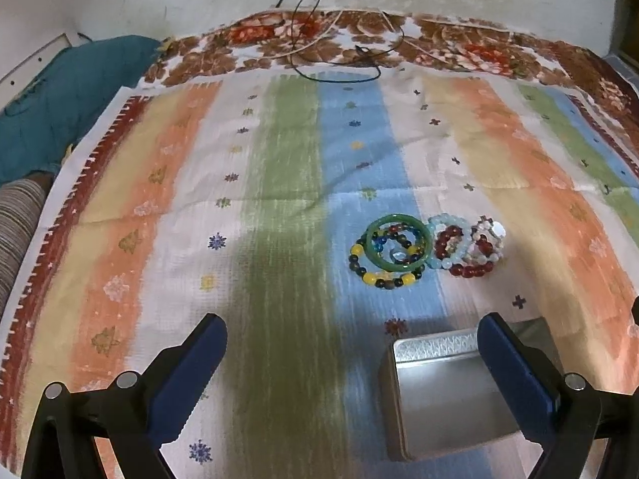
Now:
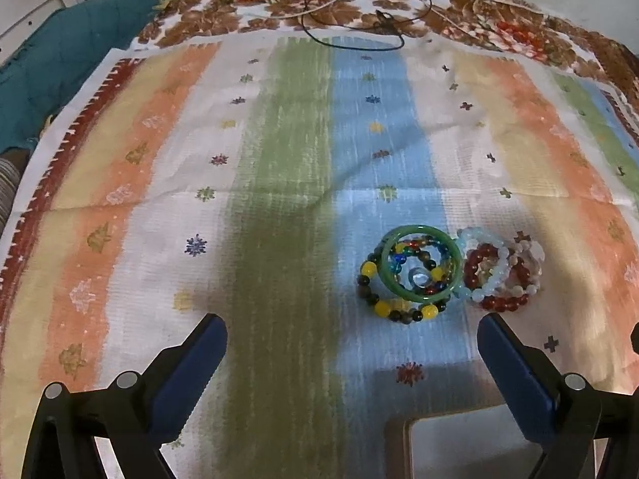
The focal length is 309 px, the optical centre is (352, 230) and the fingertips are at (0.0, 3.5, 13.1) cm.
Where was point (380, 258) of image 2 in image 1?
[366, 242]
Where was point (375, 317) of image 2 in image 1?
[364, 285]
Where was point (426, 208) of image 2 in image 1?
[401, 203]
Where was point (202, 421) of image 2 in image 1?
[225, 374]
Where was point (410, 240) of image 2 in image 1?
[388, 226]
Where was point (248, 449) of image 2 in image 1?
[264, 393]
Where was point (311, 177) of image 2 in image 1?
[307, 186]
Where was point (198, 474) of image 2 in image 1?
[220, 422]
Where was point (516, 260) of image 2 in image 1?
[479, 236]
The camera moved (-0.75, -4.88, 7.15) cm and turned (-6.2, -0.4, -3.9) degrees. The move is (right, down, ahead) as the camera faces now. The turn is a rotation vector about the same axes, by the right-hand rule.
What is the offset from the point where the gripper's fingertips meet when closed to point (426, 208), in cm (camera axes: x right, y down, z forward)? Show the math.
Same point in image 1: (401, 203)
Lens distortion: small
With the camera's turn undone = (401, 203) rotated by (6.2, 0.4, 3.9) degrees = (407, 172)
Parallax in y = 172 - 208 = -36 px
Pixels from centre = 172 - 230 = -58 px
Depth = (focal length × move down - pixels from centre × move ahead) / parallax = (309 × (-4.88) - (-58) × 7.15) / (-36) = (-1507.92 - (-414.7)) / (-36) = -1093.22 / (-36) = 30.4 cm
Right of the camera ≈ 7.5 cm
Down from the camera ≈ -2.2 cm
Offset = (right, down, depth) - fingertips = (7.5, -2.2, 30.4) - (0.0, 3.5, 13.1) = (7.5, -5.7, 17.3) cm
Is that point where the fingertips would close? no
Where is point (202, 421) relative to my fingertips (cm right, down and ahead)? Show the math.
Same point in image 1: (225, 374)
Lens distortion: too large to triangulate
Estimated depth ≈ 18.0 cm
Right of the camera ≈ -11.3 cm
Down from the camera ≈ 14.3 cm
Offset = (right, down, depth) - fingertips = (-11.3, 14.3, 18.0) - (0.0, 3.5, 13.1) = (-11.3, 10.8, 4.9) cm
Is that point where the fingertips would close? no
